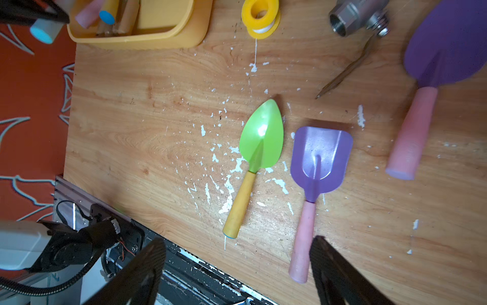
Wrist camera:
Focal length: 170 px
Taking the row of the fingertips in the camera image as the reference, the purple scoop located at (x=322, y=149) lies above it.
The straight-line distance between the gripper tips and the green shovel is 0.203 m.
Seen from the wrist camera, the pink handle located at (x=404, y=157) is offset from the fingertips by 0.183 m to the right.
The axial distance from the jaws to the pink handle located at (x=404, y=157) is 0.103 m.
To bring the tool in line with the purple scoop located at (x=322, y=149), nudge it right.
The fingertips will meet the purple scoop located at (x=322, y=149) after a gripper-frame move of 0.117 m to the right, 0.021 m down and 0.154 m forward.
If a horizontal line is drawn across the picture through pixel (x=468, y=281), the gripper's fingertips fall above it.
